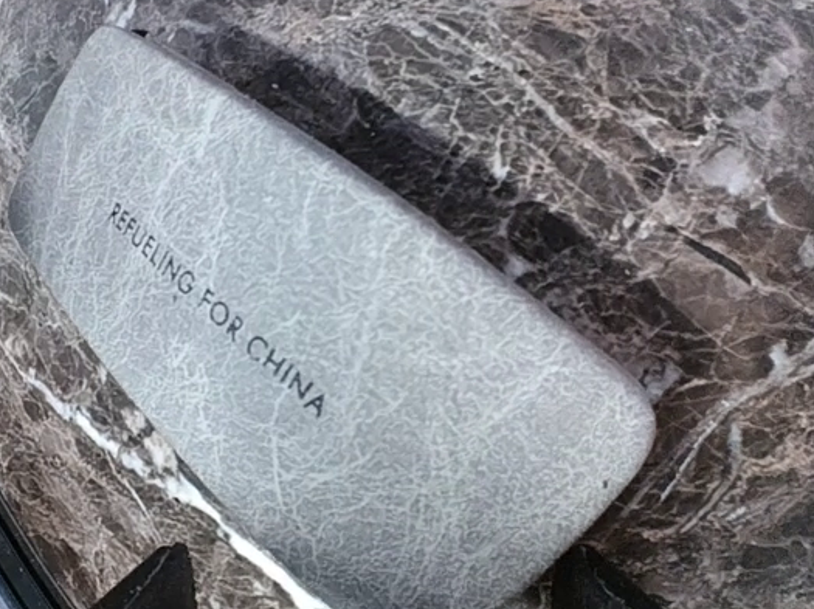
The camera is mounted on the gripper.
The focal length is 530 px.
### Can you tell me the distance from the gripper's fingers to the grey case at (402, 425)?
3.6 cm

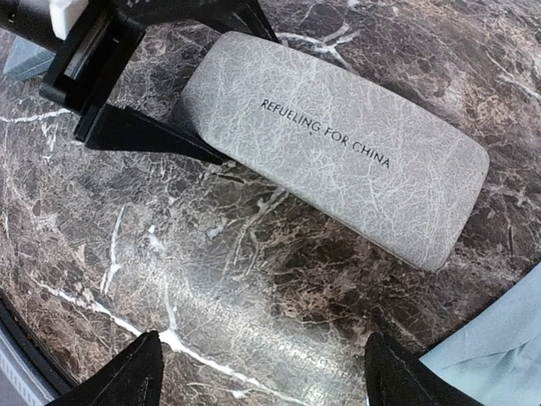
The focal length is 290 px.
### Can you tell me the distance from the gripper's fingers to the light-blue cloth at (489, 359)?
14.3 cm

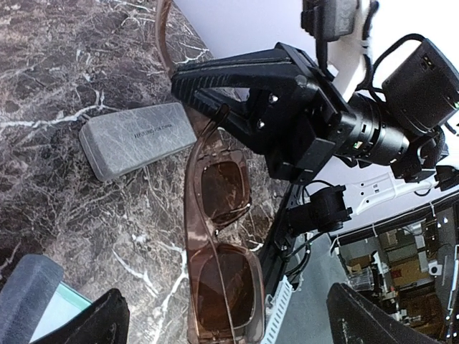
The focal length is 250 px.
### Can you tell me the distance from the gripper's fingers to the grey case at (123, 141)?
20.8 cm

